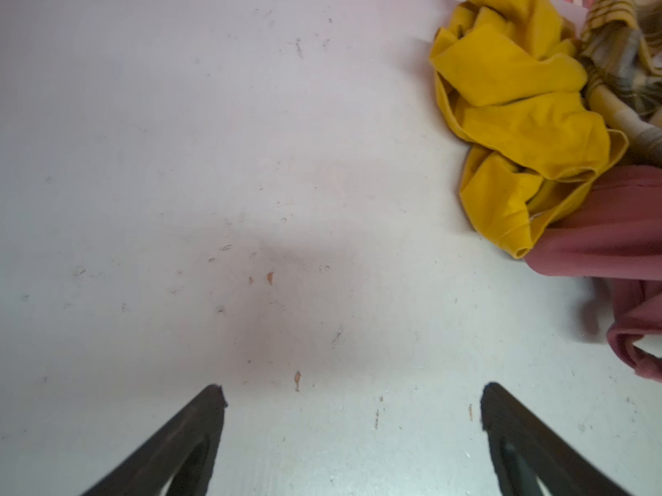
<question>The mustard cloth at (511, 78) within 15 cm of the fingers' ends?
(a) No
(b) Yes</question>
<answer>a</answer>
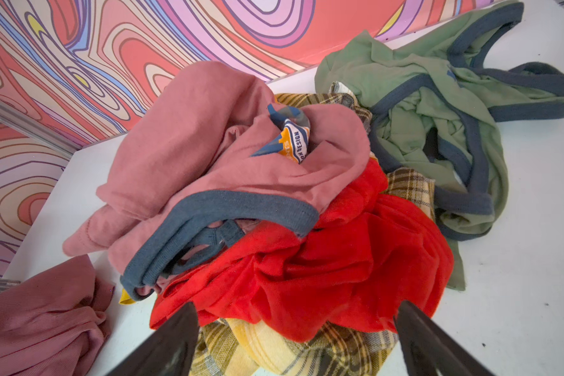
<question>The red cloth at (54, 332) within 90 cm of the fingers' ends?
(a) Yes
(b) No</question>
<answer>a</answer>
